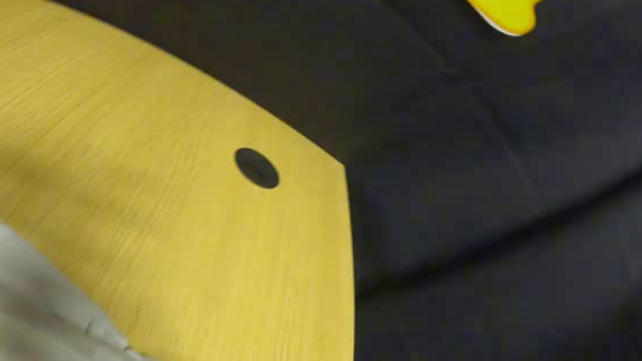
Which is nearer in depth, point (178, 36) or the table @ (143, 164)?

table @ (143, 164)

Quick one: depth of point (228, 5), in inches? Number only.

15.1

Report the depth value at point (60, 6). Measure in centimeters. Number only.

34.1

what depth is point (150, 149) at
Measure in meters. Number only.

0.292

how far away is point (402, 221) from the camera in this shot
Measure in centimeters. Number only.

56.8

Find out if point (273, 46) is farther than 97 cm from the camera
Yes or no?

no

